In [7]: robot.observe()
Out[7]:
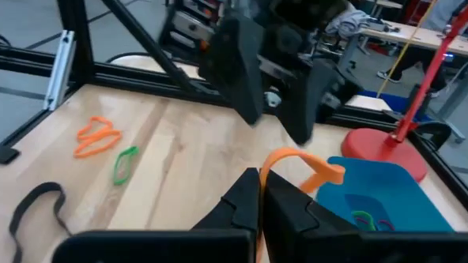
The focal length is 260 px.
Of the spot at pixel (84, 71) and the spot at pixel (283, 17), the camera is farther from the spot at pixel (84, 71).
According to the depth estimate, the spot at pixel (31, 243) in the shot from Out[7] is 26.8 cm from the camera.
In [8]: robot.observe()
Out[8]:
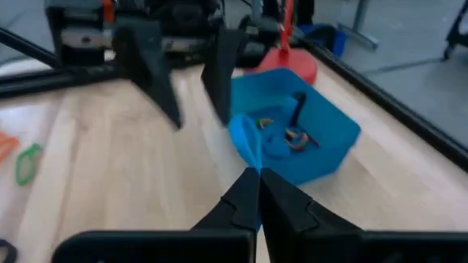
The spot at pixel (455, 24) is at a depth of 225.3 cm.
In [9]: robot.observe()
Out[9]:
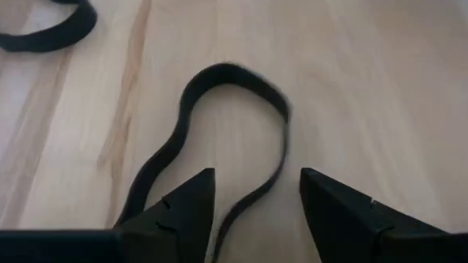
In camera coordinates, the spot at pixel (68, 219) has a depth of 11.9 cm.
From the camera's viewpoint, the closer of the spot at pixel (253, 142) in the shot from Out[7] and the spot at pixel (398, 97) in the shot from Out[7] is the spot at pixel (253, 142) in the shot from Out[7].
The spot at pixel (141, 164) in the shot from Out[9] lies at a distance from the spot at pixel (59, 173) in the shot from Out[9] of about 4.3 cm.
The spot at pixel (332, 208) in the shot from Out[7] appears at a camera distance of 33.5 cm.
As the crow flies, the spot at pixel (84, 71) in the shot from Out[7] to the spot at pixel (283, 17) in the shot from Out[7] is 45.9 cm.
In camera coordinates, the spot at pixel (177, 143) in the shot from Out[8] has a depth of 38.4 cm.
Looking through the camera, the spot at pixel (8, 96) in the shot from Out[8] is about 48.9 cm away.
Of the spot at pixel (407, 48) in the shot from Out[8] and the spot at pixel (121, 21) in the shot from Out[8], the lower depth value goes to the spot at pixel (121, 21) in the shot from Out[8].
